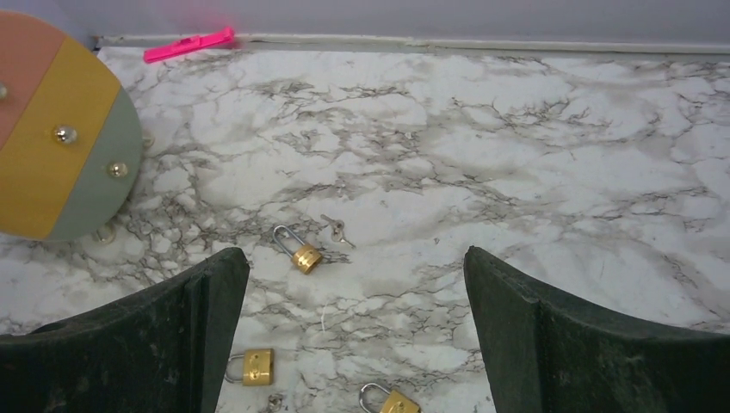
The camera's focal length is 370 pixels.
Quick one: depth of the spot at pixel (77, 229), in cm? A rough figure will do.
=> 44
Does the spot at pixel (75, 78) appear deeper in the image than the spot at pixel (90, 21)?
=> no
How far is the spot at pixel (594, 49) from me, looking through this camera, in cm? A rough figure will do.
=> 51
If you measured straight from the spot at pixel (653, 30) to the spot at pixel (77, 229) with a ruler, what would you get, in cm? A rough figure will do.
=> 77
Guess how far the spot at pixel (602, 36) is from the lens. In cm, please. A rough figure will do.
=> 51
I want to know how far the spot at pixel (75, 78) is from the spot at pixel (602, 36). In cm, please. A rough figure will do.
=> 67
